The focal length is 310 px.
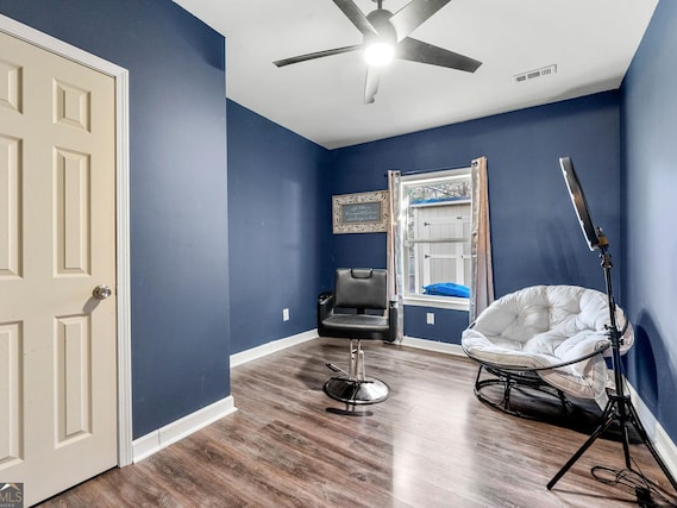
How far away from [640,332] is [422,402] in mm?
1577

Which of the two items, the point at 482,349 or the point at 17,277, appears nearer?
the point at 17,277

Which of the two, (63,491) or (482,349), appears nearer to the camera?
(63,491)

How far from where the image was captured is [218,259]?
2.05 metres

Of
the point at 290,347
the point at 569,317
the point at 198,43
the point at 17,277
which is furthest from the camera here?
the point at 290,347

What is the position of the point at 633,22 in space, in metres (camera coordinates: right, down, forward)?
(1.82, -1.43, 1.97)

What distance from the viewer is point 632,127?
7.89 ft

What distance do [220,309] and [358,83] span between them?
2.17 meters

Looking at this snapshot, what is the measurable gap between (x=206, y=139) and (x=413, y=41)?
135cm

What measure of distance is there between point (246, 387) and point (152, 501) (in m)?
1.17

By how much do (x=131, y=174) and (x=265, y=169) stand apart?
1.87 m

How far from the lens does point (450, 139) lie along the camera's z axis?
3532mm

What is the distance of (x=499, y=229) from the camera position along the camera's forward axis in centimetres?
328

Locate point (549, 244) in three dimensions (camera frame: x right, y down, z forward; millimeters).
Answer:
(2020, -91, 3040)

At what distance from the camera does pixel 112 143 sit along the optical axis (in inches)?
59.4

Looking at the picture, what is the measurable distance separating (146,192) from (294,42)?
1.42m

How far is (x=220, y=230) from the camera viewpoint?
2.06 m

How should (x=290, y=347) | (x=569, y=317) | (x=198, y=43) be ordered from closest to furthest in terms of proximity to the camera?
(x=198, y=43) → (x=569, y=317) → (x=290, y=347)

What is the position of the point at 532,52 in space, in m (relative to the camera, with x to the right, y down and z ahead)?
(1.40, -1.46, 2.29)

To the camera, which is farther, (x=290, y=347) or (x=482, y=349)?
(x=290, y=347)

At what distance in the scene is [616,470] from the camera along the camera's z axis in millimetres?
1600

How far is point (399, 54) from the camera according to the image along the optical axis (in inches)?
69.7

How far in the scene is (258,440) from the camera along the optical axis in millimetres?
1779
